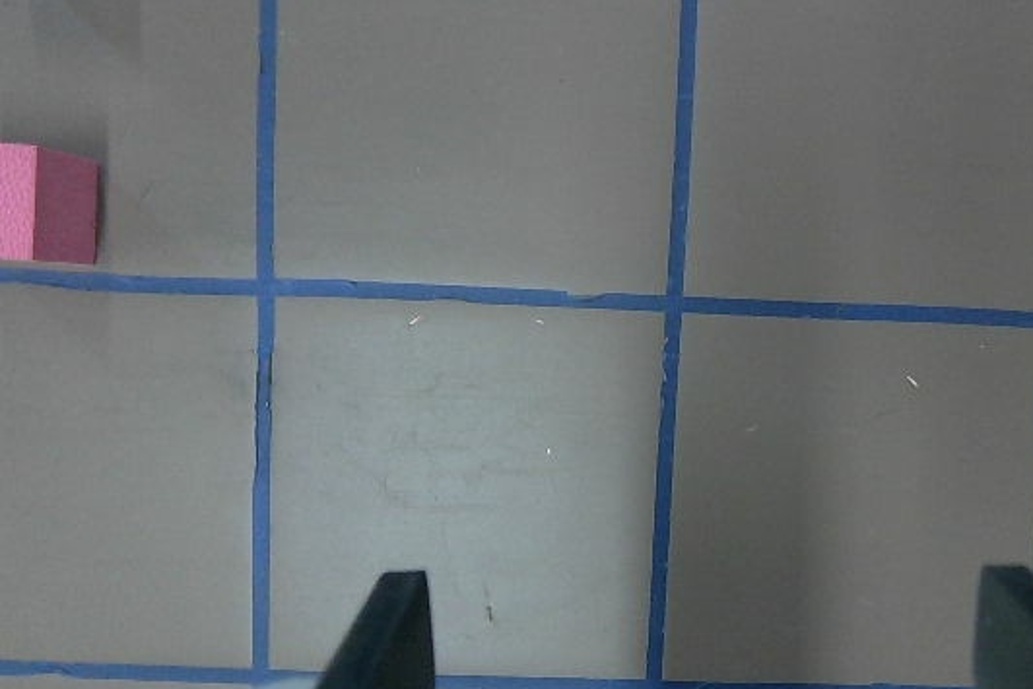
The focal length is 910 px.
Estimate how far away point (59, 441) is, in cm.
53.7
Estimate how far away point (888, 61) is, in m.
0.534
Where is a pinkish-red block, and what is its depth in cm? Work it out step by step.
Position in the image: (49, 189)
Endpoints: (49, 150), (49, 261)
Size in pixels = 261 - 150 = 111 px
True size: about 6.1 cm
Distance = focal length * true size / size in pixels = 910 * 6.1 / 111 = 50.0 cm
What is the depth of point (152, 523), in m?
0.543
